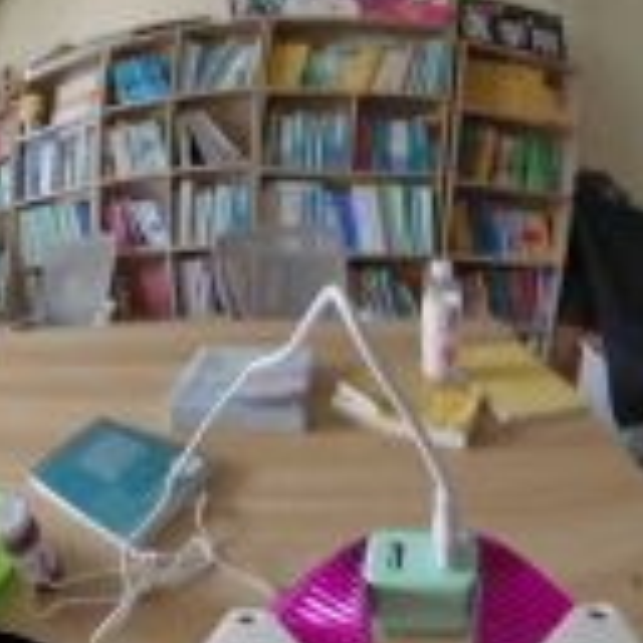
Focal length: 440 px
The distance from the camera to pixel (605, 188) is 1.87 m.
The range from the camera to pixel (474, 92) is 1.73 m.
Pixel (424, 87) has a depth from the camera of 1.73 m.
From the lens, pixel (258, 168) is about 1.79 m away.
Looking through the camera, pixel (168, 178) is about 1.80 m away.
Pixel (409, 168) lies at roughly 1.83 m from the camera.
